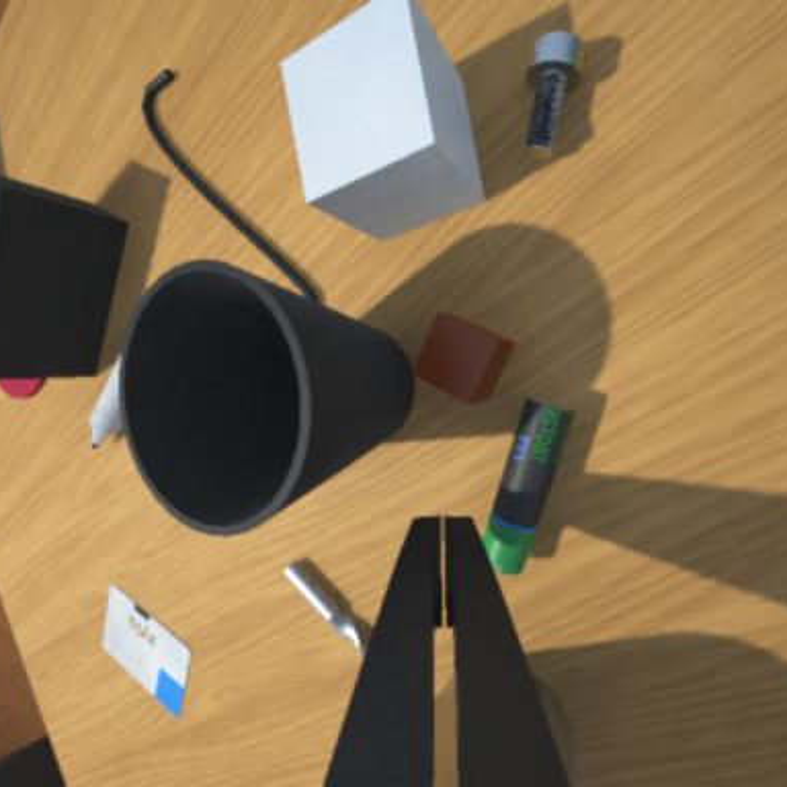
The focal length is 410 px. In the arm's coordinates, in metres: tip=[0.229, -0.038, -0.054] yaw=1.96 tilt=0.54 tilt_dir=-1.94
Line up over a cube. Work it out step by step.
Cube: pixel (462, 357)
Where the gripper would land: (473, 502)
Offset right in the picture ≈ 0.005 m (measured parallel to the ground, though from here the point appears left of the landing spot)
Offset up in the picture ≈ 0.060 m
Picture right, in the arm's axes = (cos(yaw), sin(yaw)) = (cos(1.96), sin(1.96)) = (-0.379, 0.925)
Picture up, in the arm's axes = (-sin(yaw), cos(yaw)) = (-0.925, -0.379)
Move = offset right * picture right + offset up * picture up = 0.005 * (-0.379, 0.925) + 0.060 * (-0.925, -0.379) = (-0.057, -0.018) m
Goal = tip + move = (0.229, -0.038) + (-0.057, -0.018) = (0.172, -0.056) m
Length of the move = sqrt((-0.057)^2 + (-0.018)^2) = 0.060 m
Lined up to begin with (within 0.02 m)? 0.060 >= 0.02, so no
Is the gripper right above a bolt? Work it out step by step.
Bolt: pixel (552, 78)
Where the gripper would land: (473, 502)
Offset right in the picture ≈ 0.035 m
Offset up in the picture ≈ 0.153 m
Picture right, in the arm's axes = (cos(yaw), sin(yaw)) = (cos(1.96), sin(1.96)) = (-0.379, 0.925)
Picture up, in the arm's axes = (-sin(yaw), cos(yaw)) = (-0.925, -0.379)
Move = offset right * picture right + offset up * picture up = 0.035 * (-0.379, 0.925) + 0.153 * (-0.925, -0.379) = (-0.155, -0.026) m
Goal = tip + move = (0.229, -0.038) + (-0.155, -0.026) = (0.074, -0.064) m
Length of the move = sqrt((-0.155)^2 + (-0.026)^2) = 0.157 m
Lined up (within 0.02 m)? 0.157 >= 0.02, so no
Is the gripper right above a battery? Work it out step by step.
Battery: pixel (525, 482)
Where the gripper would land: (473, 502)
Offset right in the picture ≈ 0.026 m
Offset up in the picture ≈ 0.015 m
Picture right, in the arm's axes = (cos(yaw), sin(yaw)) = (cos(1.96), sin(1.96)) = (-0.379, 0.925)
Picture up, in the arm's axes = (-sin(yaw), cos(yaw)) = (-0.925, -0.379)
Move = offset right * picture right + offset up * picture up = 0.026 * (-0.379, 0.925) + 0.015 * (-0.925, -0.379) = (-0.024, 0.018) m
Goal = tip + move = (0.229, -0.038) + (-0.024, 0.018) = (0.205, -0.020) m
Length of the move = sqrt((-0.024)^2 + 0.018^2) = 0.030 m
Lined up (within 0.02 m)? 0.030 >= 0.02, so no
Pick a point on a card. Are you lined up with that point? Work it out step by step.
Card: pixel (146, 650)
Where the gripper would land: (473, 502)
Offset right in the picture ≈ -0.233 m
Offset up in the picture ≈ -0.131 m
Picture right, in the arm's axes = (cos(yaw), sin(yaw)) = (cos(1.96), sin(1.96)) = (-0.379, 0.925)
Picture up, in the arm's axes = (-sin(yaw), cos(yaw)) = (-0.925, -0.379)
Move = offset right * picture right + offset up * picture up = -0.233 * (-0.379, 0.925) + (-0.131) * (-0.925, -0.379) = (0.209, -0.166) m
Goal = tip + move = (0.229, -0.038) + (0.209, -0.166) = (0.438, -0.204) m
Length of the move = sqrt(0.209^2 + (-0.166)^2) = 0.267 m
Lined up (within 0.02 m)? 0.267 >= 0.02, so no
